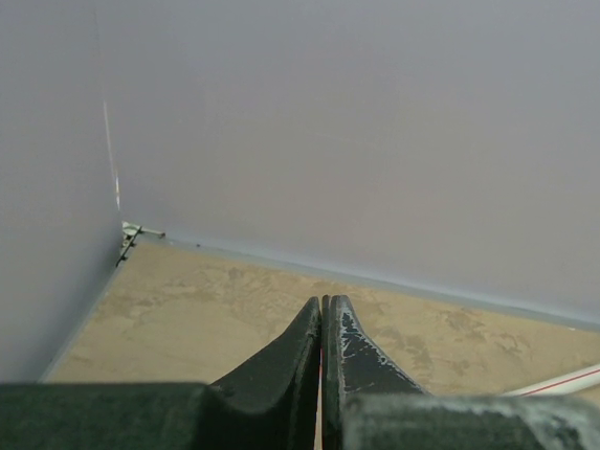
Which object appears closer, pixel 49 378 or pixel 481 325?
pixel 49 378

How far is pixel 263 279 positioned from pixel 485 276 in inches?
13.28

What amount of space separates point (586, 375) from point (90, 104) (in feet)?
2.409

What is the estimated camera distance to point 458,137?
20.77 inches

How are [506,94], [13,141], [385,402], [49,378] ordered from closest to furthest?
[385,402] → [13,141] → [506,94] → [49,378]

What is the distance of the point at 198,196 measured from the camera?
2.148 feet

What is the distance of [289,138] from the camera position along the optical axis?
57.0 cm

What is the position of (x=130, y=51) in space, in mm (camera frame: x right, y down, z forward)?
(-190, -196, 534)

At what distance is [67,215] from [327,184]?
1.025 ft

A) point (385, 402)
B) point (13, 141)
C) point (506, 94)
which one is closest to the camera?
point (385, 402)

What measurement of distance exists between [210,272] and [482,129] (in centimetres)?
41.7

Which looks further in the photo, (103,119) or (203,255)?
(203,255)

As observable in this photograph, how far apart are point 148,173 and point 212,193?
8.9cm

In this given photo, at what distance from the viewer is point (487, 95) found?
1.602 feet

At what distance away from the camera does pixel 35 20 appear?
1.418ft

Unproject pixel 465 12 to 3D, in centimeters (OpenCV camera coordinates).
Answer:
(16.8, -21.6, 43.9)

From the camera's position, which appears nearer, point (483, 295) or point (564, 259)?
point (564, 259)

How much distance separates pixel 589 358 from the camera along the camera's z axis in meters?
0.628

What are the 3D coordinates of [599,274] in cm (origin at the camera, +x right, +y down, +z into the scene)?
(45.1, 7.5, 62.5)

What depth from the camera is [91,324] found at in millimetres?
577

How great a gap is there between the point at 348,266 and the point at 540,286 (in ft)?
0.992

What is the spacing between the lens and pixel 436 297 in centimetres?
68.4

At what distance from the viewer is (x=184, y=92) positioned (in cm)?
55.5
